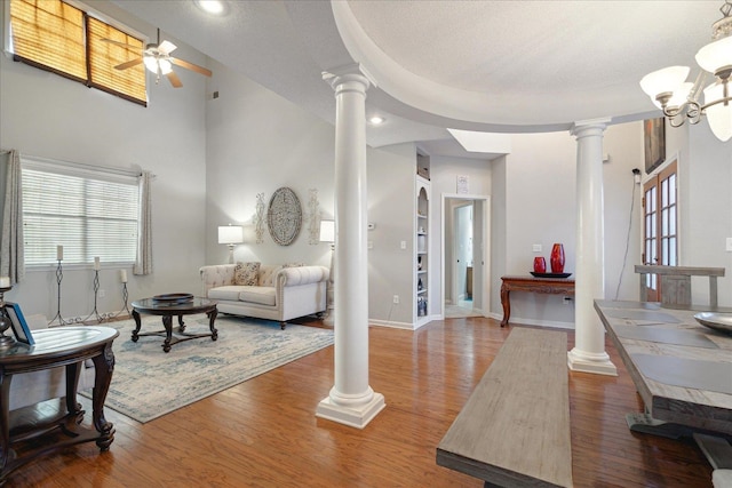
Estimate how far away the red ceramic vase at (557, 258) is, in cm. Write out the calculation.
Edge pixels: (557, 242), (557, 273)
Actual size ≈ 40.7 cm
Size in pixels = 273 - 242 = 31 px
Focal length ≈ 340 px
Distance from the camera = focal length · actual size / size in pixels = 340 · 40.7 / 31 = 446.4 cm
